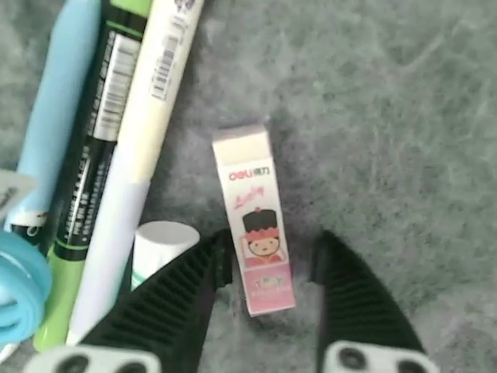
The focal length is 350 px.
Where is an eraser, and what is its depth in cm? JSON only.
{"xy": [252, 210], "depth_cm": 10.6}
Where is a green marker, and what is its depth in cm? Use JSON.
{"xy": [96, 141], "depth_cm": 10.0}
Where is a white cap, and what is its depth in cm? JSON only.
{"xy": [159, 241], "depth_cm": 10.7}
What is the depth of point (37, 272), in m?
0.10
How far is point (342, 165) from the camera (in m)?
0.11
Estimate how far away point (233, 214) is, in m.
0.11
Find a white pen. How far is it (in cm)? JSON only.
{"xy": [148, 116], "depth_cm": 9.7}
